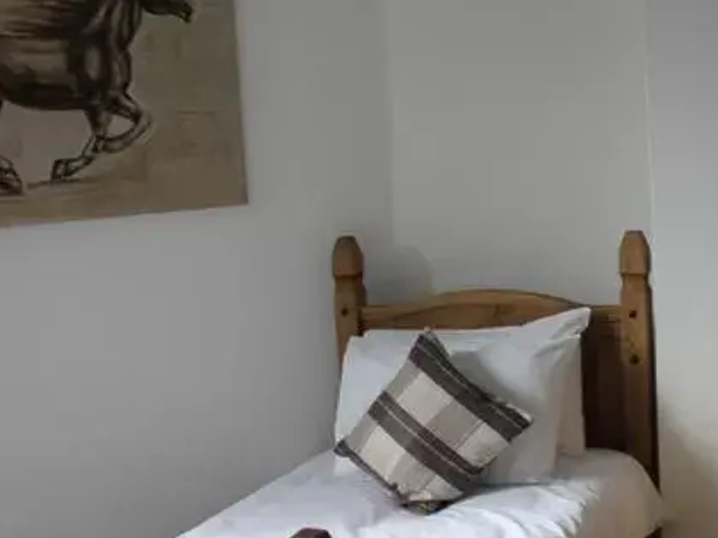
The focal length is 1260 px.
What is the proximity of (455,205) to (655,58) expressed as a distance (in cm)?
87

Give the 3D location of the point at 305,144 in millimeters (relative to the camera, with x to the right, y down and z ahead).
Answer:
(-169, -394, 4004)

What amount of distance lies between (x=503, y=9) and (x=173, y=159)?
111cm

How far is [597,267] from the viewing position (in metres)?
3.86

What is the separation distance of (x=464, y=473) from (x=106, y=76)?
5.16ft

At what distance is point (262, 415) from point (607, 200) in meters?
1.28

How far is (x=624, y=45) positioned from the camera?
3.75 metres

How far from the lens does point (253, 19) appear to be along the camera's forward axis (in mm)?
3923

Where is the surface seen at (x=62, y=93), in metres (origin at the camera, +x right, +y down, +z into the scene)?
(-0.86, -0.51, 3.71)

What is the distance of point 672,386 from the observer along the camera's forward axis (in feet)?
11.6

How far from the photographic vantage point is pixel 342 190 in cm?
406

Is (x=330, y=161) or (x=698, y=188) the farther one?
(x=330, y=161)

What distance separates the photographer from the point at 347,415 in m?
3.64

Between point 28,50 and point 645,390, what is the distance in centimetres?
202

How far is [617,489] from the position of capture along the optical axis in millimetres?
3348

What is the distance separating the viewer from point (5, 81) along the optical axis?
143 inches

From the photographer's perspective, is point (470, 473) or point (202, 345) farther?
point (202, 345)

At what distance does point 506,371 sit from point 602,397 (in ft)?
1.37

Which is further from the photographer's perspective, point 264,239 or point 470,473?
point 264,239

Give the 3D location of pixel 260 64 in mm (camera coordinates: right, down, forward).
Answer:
(-303, -635, 3936)

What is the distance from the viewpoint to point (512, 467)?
3339mm
